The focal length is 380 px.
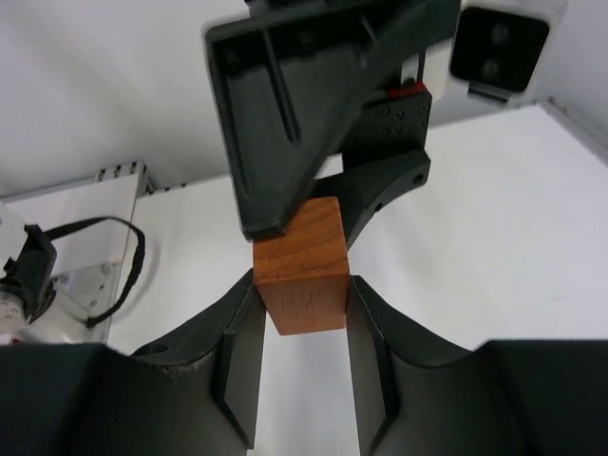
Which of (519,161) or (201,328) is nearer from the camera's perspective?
(201,328)

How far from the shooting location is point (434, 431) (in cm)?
5.1

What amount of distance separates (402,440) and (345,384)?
33.3 cm

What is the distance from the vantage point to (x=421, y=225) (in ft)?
1.61

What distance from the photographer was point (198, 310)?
459 mm

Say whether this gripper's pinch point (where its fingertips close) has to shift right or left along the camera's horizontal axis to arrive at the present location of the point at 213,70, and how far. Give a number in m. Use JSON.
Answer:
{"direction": "left", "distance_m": 0.032}

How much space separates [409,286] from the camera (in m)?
0.43

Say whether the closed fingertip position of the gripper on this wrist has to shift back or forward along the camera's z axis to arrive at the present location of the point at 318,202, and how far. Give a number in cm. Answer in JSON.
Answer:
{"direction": "back", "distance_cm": 2.2}

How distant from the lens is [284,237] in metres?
0.12

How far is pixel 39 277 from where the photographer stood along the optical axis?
0.37m

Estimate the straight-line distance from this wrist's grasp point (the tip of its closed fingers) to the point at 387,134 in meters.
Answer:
0.10

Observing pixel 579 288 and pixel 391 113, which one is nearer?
pixel 391 113

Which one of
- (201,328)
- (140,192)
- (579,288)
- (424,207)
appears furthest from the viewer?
(140,192)

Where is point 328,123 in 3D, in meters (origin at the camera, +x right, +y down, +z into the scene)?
(0.006, -0.038, 0.128)

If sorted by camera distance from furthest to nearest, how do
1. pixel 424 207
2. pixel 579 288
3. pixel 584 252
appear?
pixel 424 207
pixel 584 252
pixel 579 288

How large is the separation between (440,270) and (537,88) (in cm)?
49.8

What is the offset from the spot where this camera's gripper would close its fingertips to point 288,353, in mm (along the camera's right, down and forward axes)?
(-22, 110, 256)

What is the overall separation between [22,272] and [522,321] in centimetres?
49.7

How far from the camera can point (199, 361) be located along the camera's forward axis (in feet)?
0.22

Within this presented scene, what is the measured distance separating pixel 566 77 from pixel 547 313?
1.537 ft

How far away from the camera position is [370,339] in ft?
0.28

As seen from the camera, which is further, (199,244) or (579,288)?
(199,244)

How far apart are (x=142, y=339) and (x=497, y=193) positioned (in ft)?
1.62

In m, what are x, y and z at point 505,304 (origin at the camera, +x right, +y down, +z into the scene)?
(0.212, 0.078, 0.404)

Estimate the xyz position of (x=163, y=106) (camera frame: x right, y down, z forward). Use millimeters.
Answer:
(-250, -213, 631)

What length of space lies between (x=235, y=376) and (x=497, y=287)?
0.41 m

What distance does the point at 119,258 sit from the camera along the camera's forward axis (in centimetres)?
52.5
